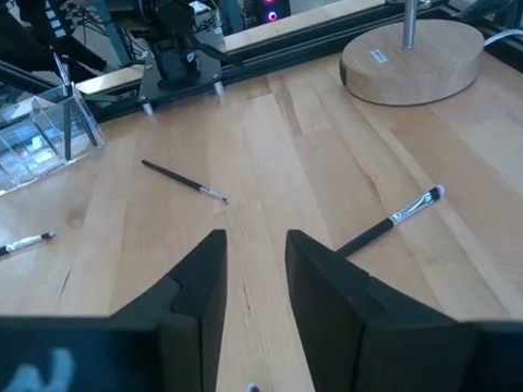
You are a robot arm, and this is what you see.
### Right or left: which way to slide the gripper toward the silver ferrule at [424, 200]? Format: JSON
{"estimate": "right"}

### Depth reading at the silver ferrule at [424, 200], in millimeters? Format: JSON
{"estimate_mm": 276}

